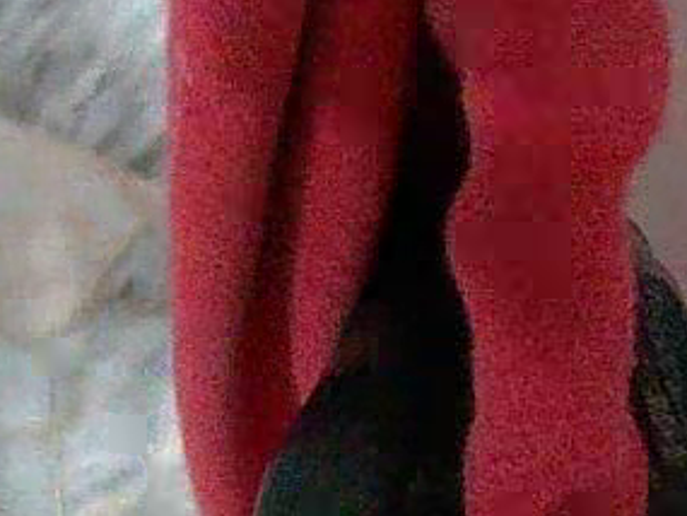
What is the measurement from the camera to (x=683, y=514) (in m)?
0.06

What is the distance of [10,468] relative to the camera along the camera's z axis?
0.82 meters

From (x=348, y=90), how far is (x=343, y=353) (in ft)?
0.06

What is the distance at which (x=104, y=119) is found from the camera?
38.53 inches

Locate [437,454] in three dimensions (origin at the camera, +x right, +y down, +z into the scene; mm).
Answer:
(6, 12, 62)

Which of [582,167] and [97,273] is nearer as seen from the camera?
[582,167]

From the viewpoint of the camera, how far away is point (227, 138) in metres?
0.07

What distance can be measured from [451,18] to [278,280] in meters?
0.03

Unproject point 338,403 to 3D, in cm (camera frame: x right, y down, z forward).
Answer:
(0.0, 1.0, 6.7)

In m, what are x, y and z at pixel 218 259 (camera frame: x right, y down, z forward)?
(-0.009, 0.000, 0.075)

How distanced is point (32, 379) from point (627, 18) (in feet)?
2.80

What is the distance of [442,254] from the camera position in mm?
74

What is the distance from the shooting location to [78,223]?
3.026 feet

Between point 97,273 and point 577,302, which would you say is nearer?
point 577,302

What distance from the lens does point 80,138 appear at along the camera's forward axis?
3.183 feet

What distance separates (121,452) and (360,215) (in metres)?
0.78

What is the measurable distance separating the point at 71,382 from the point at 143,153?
23.4 centimetres

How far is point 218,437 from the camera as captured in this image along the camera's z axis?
0.286ft

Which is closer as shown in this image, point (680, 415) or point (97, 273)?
point (680, 415)

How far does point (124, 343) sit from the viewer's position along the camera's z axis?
85.9 centimetres

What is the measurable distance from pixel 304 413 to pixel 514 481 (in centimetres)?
1.8
